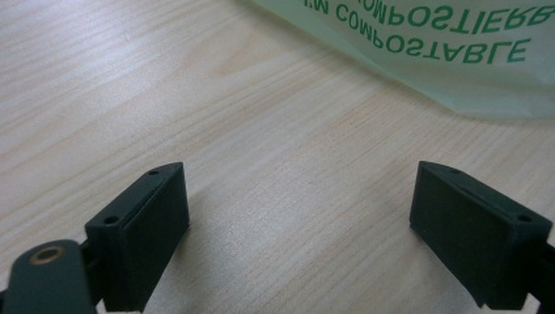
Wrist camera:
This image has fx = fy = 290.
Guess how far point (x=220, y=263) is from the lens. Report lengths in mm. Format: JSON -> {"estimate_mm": 97}
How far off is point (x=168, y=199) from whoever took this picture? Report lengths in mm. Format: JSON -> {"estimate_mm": 76}
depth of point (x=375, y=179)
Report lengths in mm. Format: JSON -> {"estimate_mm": 113}
